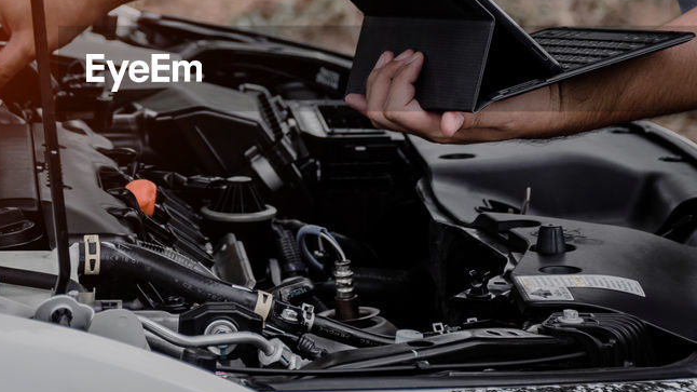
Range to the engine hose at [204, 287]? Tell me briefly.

It's 122.2 cm away.

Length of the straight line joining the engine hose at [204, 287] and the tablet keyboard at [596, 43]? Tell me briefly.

Around 34.8 cm.

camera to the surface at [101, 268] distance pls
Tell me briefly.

Looks like 120.4 cm.

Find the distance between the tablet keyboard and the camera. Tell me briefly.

It's about 116.3 cm away.

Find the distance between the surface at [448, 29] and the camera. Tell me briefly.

The surface at [448, 29] sits about 112.1 cm away.

